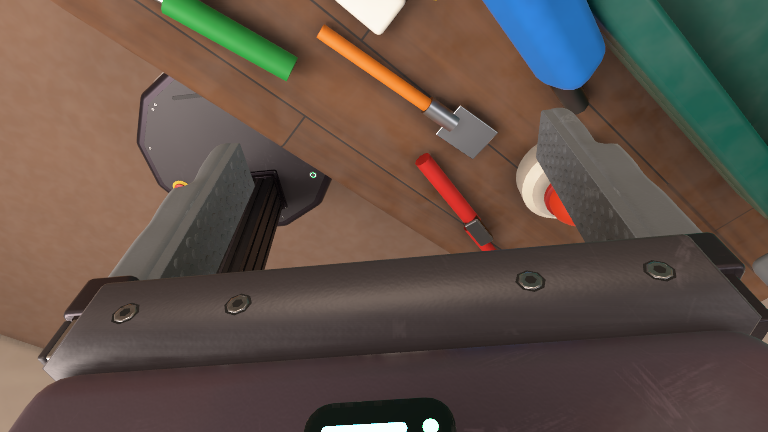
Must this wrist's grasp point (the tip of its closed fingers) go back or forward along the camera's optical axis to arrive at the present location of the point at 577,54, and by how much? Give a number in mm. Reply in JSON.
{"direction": "forward", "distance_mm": 190}

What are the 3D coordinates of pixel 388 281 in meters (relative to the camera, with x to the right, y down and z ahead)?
(0.001, 0.012, 0.075)

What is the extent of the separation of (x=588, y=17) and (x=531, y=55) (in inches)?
1.94

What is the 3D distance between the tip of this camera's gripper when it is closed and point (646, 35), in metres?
0.328

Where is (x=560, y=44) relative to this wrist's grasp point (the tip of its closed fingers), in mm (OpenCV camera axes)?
(138, -111, 175)

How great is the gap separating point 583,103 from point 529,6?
0.204 metres

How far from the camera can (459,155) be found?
1.764 feet

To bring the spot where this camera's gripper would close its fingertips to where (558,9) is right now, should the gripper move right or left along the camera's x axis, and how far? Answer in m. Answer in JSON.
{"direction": "right", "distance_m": 0.127}

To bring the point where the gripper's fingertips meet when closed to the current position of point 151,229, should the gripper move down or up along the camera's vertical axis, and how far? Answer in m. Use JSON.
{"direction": "down", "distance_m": 0.029}

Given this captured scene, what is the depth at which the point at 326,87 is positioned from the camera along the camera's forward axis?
18.92 inches

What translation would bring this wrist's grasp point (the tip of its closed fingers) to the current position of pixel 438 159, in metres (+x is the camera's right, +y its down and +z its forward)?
(0.067, -0.047, 0.379)

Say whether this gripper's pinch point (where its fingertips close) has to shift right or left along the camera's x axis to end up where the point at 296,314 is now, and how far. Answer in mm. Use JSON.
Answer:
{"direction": "left", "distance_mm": 17}

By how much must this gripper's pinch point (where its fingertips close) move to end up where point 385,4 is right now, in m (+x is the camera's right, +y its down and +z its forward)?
(-0.001, -0.178, 0.246)

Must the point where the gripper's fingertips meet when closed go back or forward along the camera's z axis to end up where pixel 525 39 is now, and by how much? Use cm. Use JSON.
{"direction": "forward", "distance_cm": 17.8}

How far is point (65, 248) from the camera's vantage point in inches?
65.76

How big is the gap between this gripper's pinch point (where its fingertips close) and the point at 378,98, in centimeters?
34.6

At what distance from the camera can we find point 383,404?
0.055 m

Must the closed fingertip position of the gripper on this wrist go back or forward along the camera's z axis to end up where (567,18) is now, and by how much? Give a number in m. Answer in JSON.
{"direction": "forward", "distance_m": 0.163}

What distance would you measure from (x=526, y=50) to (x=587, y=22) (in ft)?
0.161

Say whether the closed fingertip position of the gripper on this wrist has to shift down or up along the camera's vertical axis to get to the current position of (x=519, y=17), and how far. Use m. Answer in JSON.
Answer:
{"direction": "up", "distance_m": 0.122}
